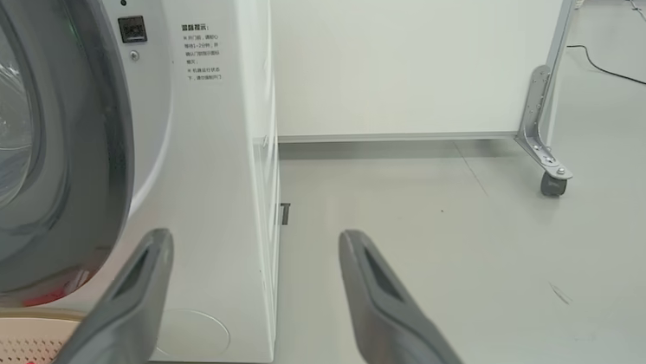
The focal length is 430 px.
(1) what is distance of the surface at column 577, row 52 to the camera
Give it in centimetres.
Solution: 190.0cm
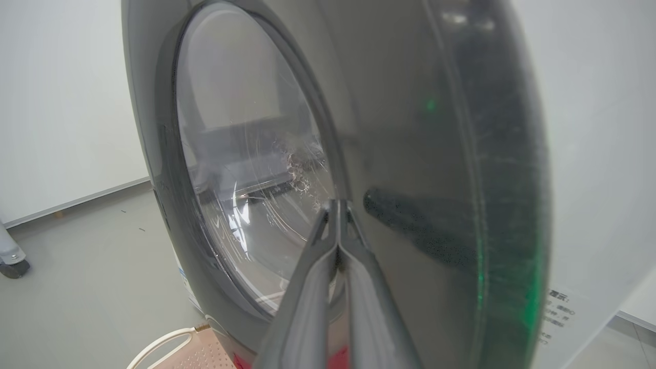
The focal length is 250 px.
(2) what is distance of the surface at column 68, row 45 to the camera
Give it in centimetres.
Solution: 64.2cm
